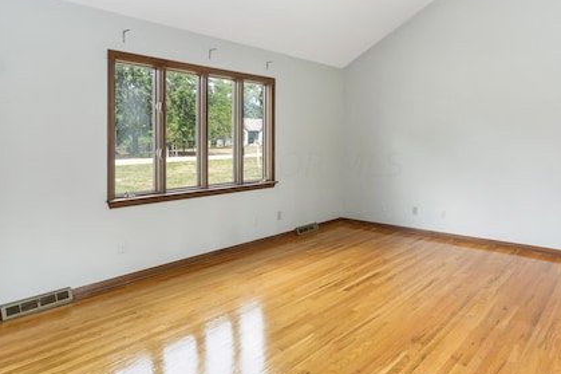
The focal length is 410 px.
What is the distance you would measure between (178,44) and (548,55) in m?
4.23

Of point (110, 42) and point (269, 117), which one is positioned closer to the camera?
point (110, 42)

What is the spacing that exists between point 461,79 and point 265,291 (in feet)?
12.4

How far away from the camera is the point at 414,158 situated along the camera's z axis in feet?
19.2

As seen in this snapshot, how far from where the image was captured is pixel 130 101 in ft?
13.6

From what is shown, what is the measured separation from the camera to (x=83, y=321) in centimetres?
337

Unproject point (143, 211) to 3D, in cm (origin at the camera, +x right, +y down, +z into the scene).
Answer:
(-134, 23, 427)

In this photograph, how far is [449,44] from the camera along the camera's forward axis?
535 cm

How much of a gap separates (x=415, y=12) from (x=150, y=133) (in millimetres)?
3951

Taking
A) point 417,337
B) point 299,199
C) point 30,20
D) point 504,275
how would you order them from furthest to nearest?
point 299,199, point 504,275, point 30,20, point 417,337

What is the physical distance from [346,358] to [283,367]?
40 centimetres

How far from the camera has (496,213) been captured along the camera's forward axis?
16.8 feet

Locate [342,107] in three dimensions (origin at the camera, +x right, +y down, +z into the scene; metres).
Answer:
(1.03, -1.30, 6.66)

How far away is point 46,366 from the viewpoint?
2.73 metres

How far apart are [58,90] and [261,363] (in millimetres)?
2747

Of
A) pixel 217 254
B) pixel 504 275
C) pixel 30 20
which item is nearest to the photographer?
pixel 30 20

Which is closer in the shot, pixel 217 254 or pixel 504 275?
pixel 504 275

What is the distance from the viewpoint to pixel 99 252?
4.00m

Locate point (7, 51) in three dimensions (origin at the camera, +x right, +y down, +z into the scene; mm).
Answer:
(-2076, -1045, 3324)

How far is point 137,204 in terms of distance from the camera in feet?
13.8

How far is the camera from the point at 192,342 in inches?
116

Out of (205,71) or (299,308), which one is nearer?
(299,308)

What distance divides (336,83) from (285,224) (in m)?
2.42
